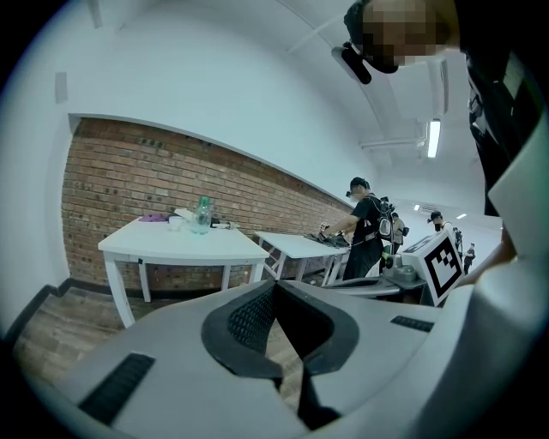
Q: distance from camera to the spot at (228, 275) in millimeters?
A: 1181
Q: The spot at (334, 184) is how far from the spot at (228, 275) in millimeters?
A: 1993
Q: What is the distance between the camera and the spot at (163, 201) in millimeters?
A: 833
